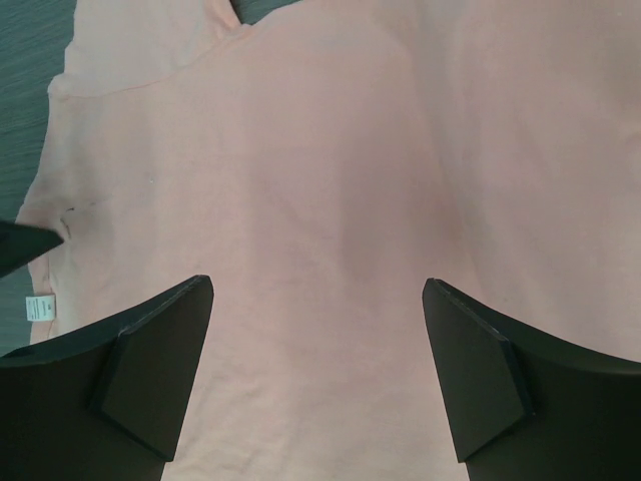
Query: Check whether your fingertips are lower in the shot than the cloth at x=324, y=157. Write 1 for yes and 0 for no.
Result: 1.
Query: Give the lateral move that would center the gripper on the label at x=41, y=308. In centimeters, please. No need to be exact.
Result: 29cm to the left, more or less.
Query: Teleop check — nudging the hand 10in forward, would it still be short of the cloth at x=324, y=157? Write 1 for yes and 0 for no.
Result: 0
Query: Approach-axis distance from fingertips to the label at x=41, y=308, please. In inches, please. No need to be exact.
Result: 5in ahead.
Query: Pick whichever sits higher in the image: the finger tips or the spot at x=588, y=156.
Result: The spot at x=588, y=156 is higher in the image.
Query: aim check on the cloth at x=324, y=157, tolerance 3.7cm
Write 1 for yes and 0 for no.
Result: 0
